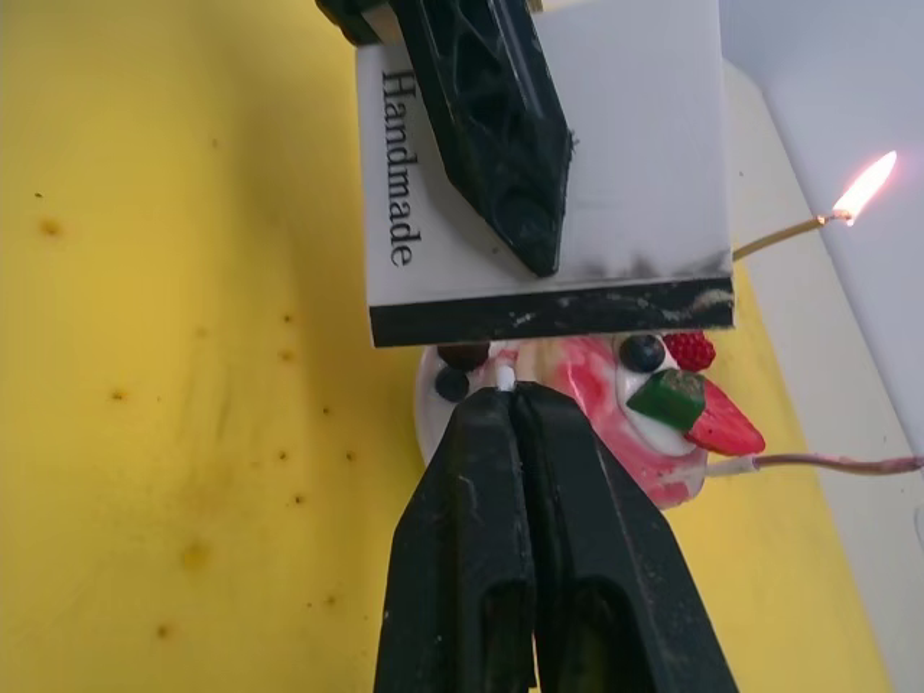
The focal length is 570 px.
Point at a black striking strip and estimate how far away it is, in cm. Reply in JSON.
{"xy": [695, 303], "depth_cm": 11.7}
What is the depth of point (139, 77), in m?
0.212
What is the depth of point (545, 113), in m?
0.118
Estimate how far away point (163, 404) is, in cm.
17.2
